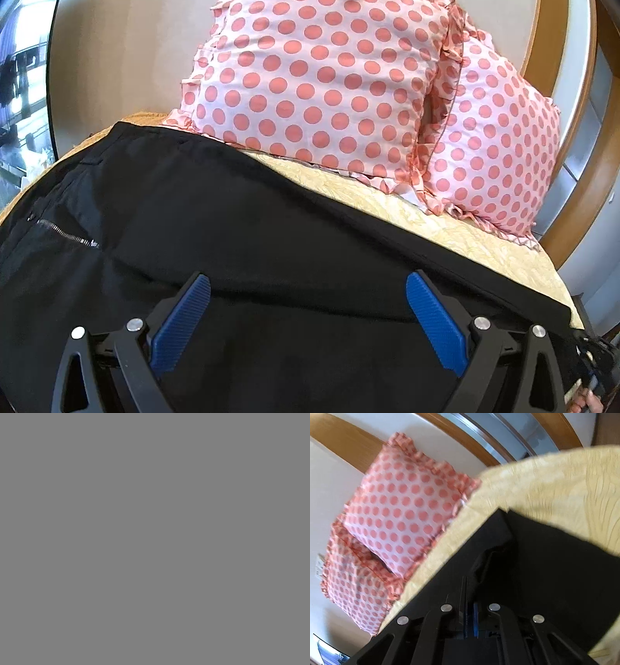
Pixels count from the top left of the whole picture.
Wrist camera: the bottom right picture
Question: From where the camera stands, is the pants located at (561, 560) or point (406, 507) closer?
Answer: pants located at (561, 560)

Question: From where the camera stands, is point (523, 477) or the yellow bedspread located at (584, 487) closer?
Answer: yellow bedspread located at (584, 487)

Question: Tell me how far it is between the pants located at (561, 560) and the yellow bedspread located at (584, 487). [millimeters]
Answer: 88

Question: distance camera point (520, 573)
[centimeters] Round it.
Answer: 12

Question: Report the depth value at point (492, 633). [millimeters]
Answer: 62

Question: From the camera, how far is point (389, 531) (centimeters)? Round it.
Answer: 39

